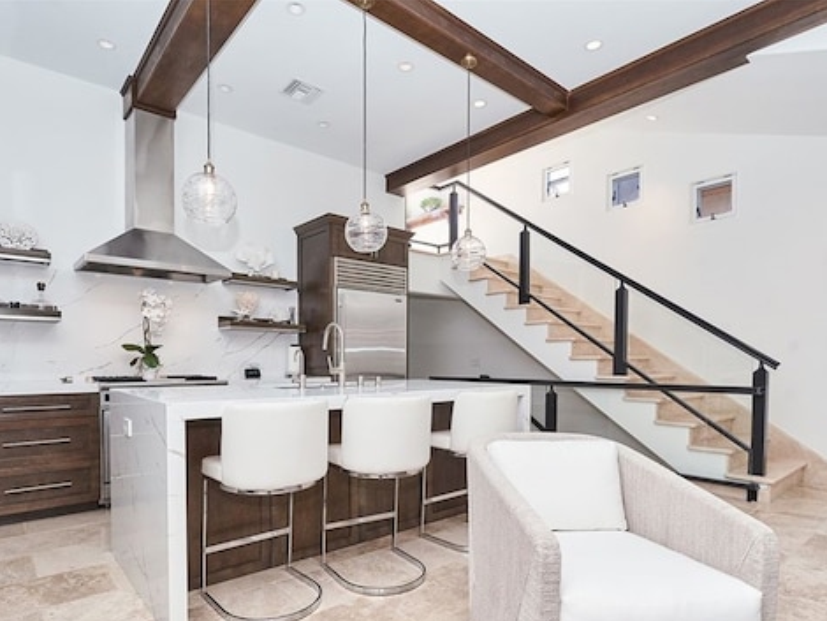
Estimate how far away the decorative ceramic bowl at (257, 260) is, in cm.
518.2
